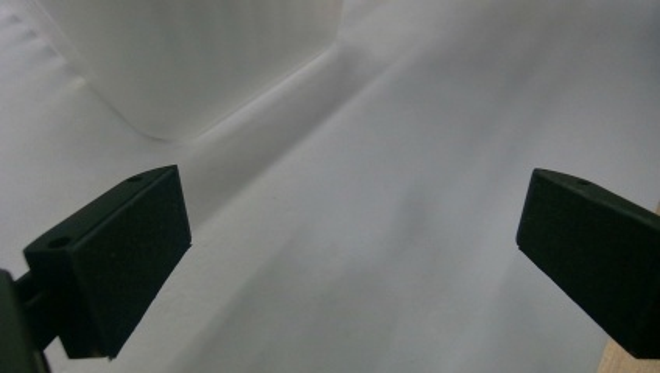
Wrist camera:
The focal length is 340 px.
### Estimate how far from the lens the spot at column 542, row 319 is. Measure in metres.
Approximately 0.122 metres

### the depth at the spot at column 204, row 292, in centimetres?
Approximately 12.5 centimetres

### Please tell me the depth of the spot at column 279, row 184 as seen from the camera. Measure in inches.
Approximately 6.0 inches

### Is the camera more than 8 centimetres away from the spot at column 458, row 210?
Yes

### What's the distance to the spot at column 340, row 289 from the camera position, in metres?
Approximately 0.127 metres

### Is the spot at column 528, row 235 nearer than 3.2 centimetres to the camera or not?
No

